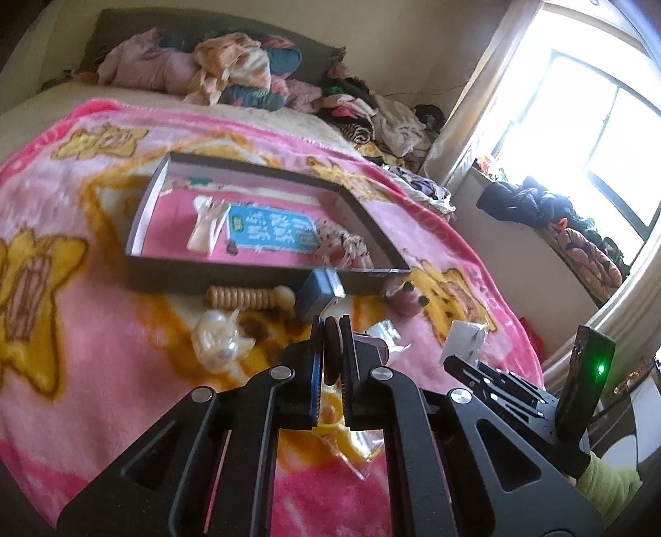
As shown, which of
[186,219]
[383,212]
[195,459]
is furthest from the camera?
[383,212]

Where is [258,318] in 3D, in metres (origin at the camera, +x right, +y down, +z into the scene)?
(-0.059, 0.046, 0.203)

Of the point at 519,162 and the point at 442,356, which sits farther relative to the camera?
the point at 519,162

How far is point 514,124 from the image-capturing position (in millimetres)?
1754

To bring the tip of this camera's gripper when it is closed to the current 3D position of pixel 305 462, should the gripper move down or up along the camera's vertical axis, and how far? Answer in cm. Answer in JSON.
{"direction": "down", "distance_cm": 10.0}

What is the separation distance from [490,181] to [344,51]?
1579 millimetres

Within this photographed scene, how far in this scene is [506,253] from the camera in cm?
138.9

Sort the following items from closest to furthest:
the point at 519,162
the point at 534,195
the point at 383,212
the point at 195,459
the point at 195,459, the point at 383,212, the point at 534,195, the point at 519,162

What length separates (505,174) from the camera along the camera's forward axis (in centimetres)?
175.2

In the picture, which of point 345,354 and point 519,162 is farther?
point 519,162

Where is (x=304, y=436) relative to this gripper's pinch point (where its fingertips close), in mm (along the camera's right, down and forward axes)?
(-17, 87, 17)

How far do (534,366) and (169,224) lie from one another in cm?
62.3

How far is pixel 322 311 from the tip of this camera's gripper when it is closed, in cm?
8.8

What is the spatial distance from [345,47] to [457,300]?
2.292 meters

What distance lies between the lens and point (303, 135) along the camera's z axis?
2.863ft

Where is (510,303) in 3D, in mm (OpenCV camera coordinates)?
(1179, 265, 1348)

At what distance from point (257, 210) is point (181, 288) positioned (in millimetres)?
169

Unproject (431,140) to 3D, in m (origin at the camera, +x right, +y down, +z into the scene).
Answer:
(0.802, -0.966, 1.736)

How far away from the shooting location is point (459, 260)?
49.2 cm

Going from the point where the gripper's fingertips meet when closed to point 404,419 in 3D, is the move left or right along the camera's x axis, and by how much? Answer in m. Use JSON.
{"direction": "right", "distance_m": 0.019}

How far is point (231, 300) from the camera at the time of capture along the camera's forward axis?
191 millimetres

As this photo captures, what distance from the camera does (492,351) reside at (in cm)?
32.7

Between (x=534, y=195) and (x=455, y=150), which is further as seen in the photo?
(x=455, y=150)

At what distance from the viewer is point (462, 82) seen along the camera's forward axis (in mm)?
1516

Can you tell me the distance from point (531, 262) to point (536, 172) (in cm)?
103.8

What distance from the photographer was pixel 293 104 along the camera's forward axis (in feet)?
4.562

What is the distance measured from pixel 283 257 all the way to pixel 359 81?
6.639 ft
